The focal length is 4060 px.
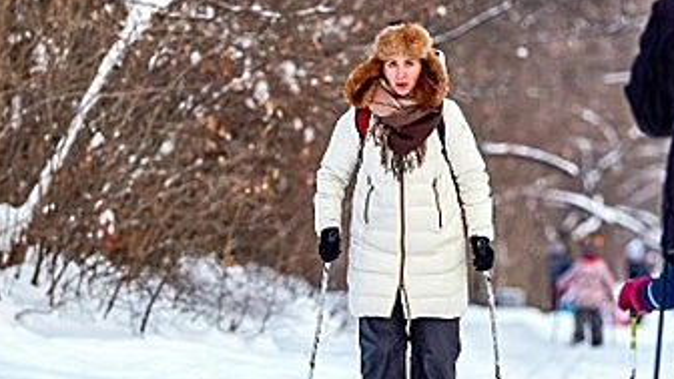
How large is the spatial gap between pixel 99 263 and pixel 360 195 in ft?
36.0

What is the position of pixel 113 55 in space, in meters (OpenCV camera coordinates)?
(-1.46, -0.88, 26.61)

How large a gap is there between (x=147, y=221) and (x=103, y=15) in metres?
2.05

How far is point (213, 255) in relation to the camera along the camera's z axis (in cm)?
3095

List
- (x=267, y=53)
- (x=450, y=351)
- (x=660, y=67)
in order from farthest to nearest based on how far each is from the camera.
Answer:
(x=267, y=53)
(x=450, y=351)
(x=660, y=67)

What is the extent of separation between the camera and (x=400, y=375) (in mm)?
17225

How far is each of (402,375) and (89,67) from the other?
10.5 m

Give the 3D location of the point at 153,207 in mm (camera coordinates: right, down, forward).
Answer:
(-1310, 129, 28974)

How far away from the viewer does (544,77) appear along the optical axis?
77.2m

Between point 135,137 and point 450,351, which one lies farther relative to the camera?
point 135,137

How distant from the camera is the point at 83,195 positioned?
27653 mm

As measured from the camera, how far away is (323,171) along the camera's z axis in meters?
17.5

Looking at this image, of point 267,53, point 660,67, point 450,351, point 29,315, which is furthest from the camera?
point 267,53

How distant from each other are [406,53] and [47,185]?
1012cm

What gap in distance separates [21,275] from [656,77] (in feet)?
52.4

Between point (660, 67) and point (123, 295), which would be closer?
point (660, 67)

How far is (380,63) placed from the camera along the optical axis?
1722 cm

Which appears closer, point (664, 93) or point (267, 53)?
point (664, 93)

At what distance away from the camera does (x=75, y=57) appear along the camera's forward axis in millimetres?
27257

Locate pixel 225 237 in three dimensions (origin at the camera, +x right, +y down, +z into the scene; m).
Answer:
(-0.86, 0.37, 31.34)

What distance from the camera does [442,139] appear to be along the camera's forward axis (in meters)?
17.4

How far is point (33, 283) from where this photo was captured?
27.5 meters

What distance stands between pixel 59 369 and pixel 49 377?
1.05 m
